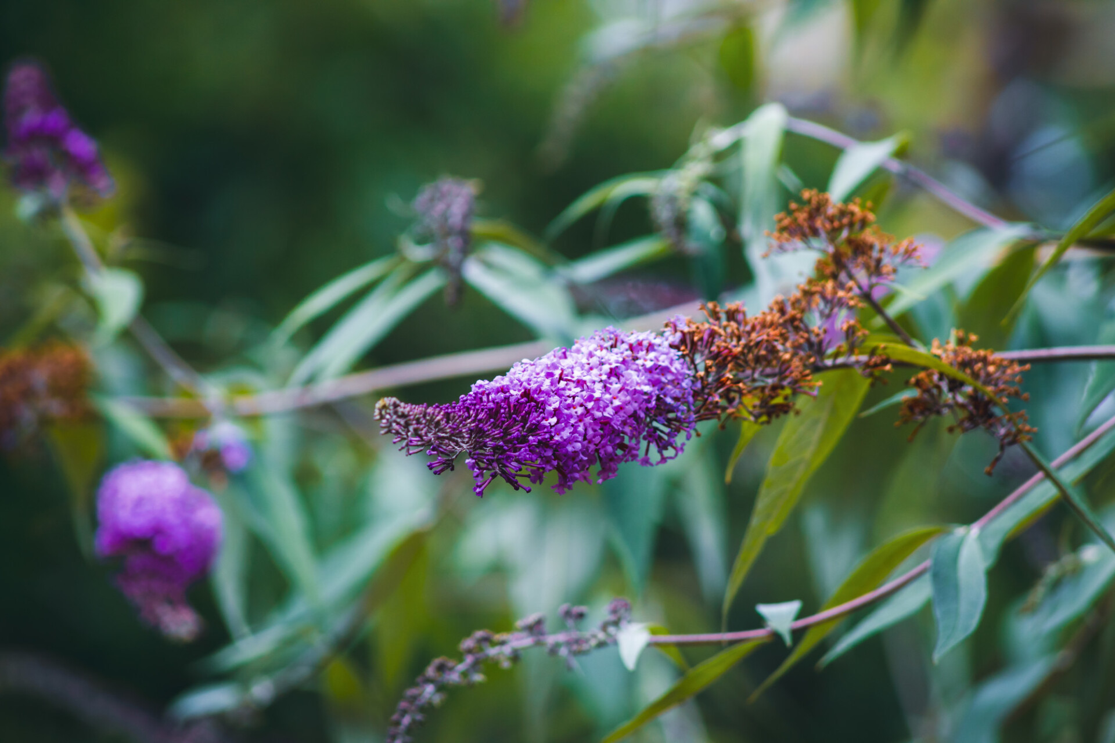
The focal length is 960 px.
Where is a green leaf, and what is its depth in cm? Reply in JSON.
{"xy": [797, 465], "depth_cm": 27.7}
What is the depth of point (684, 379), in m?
0.23
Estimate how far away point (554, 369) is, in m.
0.23
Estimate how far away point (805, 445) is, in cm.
27.7
